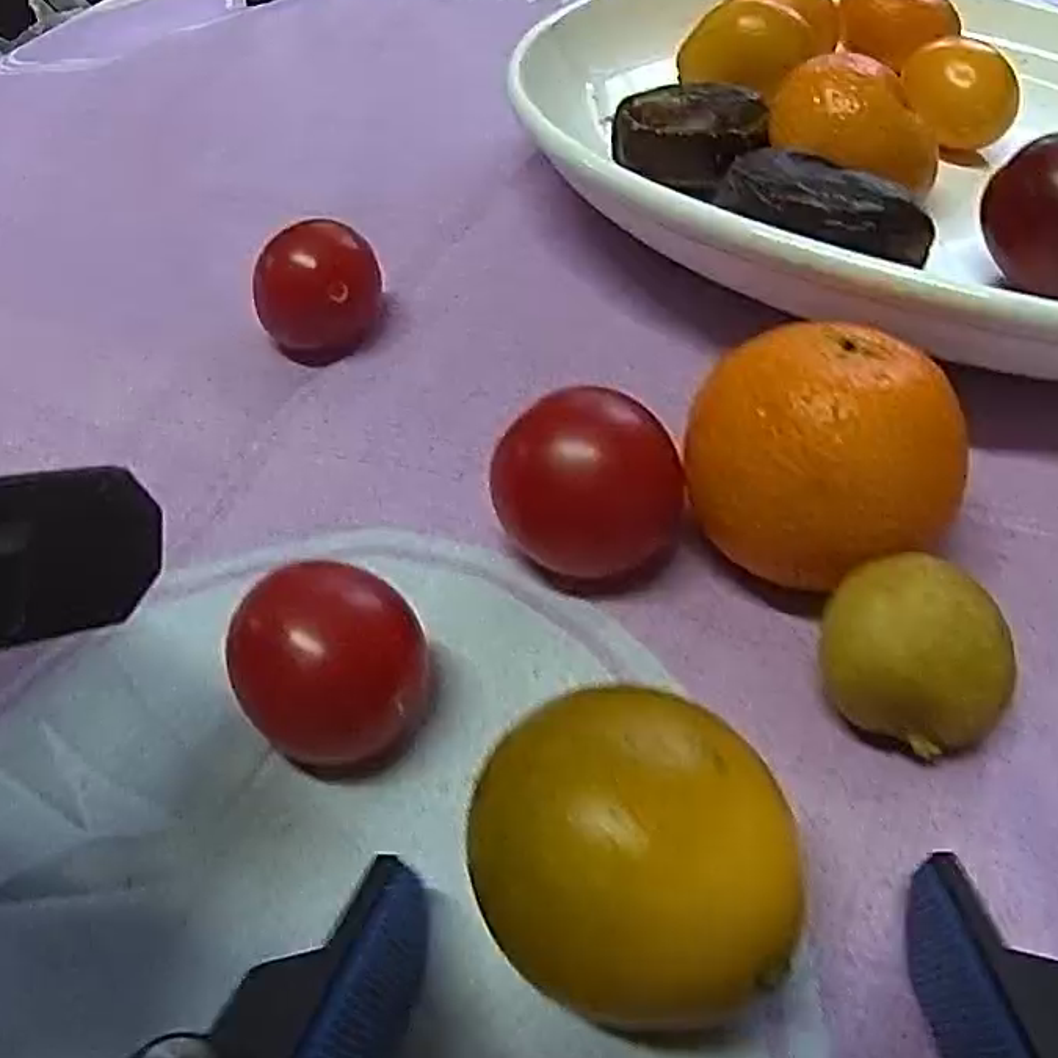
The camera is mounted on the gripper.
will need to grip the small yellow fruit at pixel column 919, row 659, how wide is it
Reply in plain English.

The small yellow fruit at pixel column 919, row 659 has a width of 29 millimetres.

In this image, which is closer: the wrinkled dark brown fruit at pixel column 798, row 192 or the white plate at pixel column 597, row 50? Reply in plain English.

For the wrinkled dark brown fruit at pixel column 798, row 192 versus the white plate at pixel column 597, row 50, closer to the camera is the wrinkled dark brown fruit.

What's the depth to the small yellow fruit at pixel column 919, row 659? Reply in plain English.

In camera coordinates, the small yellow fruit at pixel column 919, row 659 has a depth of 126 millimetres.

